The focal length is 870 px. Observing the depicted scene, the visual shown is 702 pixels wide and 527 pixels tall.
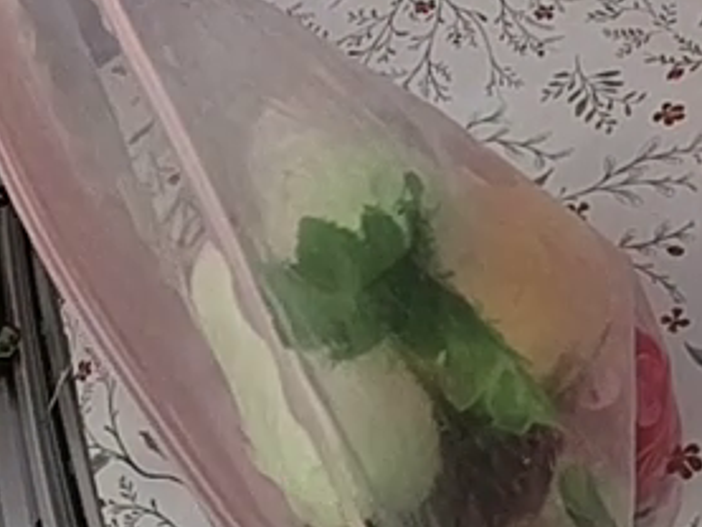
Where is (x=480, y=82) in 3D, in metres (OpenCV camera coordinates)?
(0.075, -0.110, 0.513)

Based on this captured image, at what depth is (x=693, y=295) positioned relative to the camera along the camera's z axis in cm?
37.3

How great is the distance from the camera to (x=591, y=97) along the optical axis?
0.469 metres

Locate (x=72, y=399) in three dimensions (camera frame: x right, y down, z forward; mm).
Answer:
(-176, 79, 518)

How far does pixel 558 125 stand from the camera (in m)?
0.467

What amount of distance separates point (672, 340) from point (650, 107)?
0.482ft

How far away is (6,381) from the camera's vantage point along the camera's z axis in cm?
55.9

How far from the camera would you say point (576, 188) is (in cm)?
43.7

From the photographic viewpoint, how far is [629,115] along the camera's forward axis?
0.450 m

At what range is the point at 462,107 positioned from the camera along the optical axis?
1.662ft

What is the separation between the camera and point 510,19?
53.7cm

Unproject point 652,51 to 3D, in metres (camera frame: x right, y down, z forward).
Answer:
(0.169, -0.126, 0.470)

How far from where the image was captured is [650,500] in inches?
13.00
